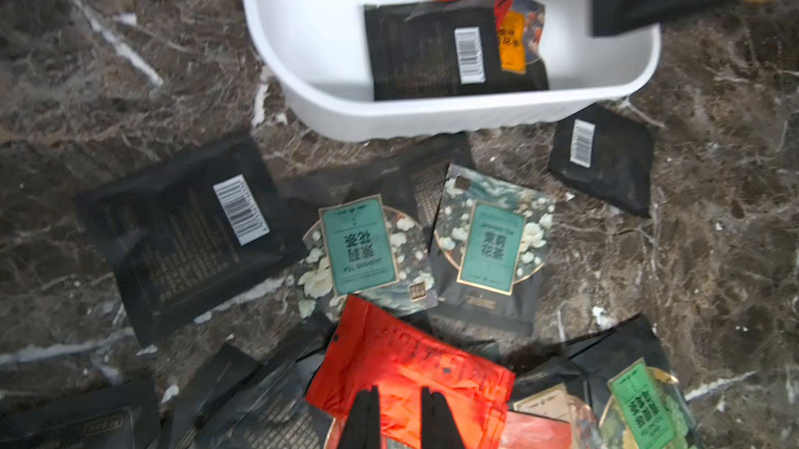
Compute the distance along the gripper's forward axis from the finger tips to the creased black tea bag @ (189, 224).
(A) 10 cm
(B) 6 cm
(A)
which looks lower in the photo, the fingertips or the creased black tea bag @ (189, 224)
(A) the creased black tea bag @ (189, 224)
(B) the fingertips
(B)
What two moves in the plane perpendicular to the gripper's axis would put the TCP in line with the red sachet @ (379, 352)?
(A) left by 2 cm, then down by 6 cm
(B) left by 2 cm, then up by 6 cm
(A)
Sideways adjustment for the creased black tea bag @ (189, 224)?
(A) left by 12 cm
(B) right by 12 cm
(A)
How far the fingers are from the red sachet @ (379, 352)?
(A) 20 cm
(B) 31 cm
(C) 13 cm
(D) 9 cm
(D)
